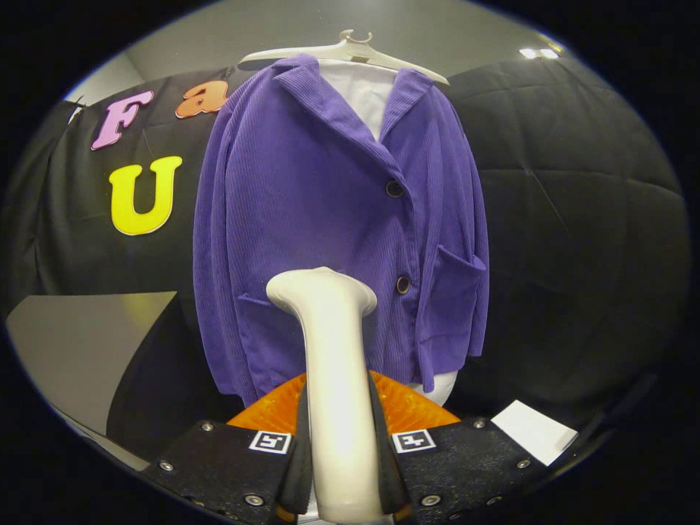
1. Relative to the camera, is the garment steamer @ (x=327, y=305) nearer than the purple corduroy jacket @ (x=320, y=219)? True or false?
True.
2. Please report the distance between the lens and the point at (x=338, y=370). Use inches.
The z-distance from the camera to the point at (x=338, y=370) is 4.4 inches.
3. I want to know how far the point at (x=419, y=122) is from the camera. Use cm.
From where the picture was taken, the point at (x=419, y=122) is about 26.5 centimetres away.
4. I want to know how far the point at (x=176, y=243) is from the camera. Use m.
Measured from the camera, the point at (x=176, y=243) is 0.665 metres away.
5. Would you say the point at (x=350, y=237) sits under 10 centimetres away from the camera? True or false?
False.
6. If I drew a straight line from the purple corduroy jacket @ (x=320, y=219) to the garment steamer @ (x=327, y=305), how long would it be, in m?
As the crow flies, the purple corduroy jacket @ (x=320, y=219) to the garment steamer @ (x=327, y=305) is 0.136 metres.
